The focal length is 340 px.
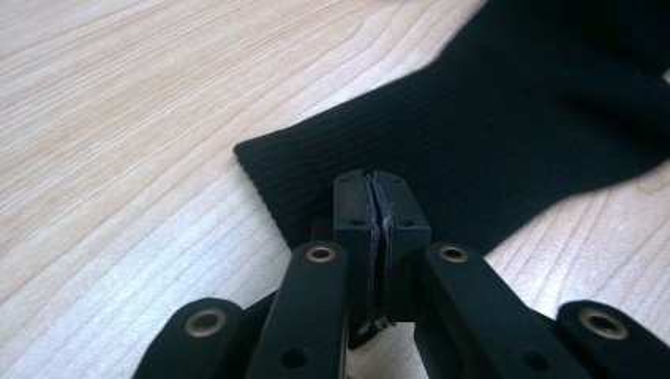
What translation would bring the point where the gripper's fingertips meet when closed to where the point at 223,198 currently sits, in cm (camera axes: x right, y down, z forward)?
(-4.9, -0.5, 0.6)

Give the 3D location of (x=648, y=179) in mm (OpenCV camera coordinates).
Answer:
(107, -4, 116)

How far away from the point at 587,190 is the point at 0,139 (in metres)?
0.209

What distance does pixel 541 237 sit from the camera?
0.114 metres

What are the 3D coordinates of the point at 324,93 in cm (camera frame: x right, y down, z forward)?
(-0.4, -3.9, 14.1)

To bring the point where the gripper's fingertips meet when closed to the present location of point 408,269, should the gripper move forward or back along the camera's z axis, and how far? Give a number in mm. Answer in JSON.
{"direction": "back", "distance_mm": 38}

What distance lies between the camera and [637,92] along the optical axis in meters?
0.120

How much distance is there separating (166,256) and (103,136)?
0.058 m

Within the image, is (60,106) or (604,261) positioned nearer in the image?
(604,261)

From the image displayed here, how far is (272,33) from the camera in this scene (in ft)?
0.514

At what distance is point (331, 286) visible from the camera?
6.1cm

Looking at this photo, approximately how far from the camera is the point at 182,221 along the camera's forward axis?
0.116 meters

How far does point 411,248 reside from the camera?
0.243 ft

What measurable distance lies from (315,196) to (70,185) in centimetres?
9.1

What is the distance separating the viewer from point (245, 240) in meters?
0.113

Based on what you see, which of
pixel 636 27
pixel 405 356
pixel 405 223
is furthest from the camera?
pixel 636 27

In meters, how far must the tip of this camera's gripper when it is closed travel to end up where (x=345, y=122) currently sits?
0.032

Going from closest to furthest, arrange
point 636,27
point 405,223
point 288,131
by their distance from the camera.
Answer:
point 405,223 → point 288,131 → point 636,27

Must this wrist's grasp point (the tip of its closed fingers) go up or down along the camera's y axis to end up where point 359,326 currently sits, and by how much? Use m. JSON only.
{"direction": "down", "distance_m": 0.025}

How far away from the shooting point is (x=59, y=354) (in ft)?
0.319

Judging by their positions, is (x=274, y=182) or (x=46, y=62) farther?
(x=46, y=62)

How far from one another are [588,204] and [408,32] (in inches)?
4.06

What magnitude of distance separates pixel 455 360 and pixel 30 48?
203 mm

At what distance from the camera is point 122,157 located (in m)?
0.127

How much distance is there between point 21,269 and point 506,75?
0.602ft

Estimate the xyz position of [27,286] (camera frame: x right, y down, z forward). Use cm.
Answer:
(-9.5, 3.0, 10.5)
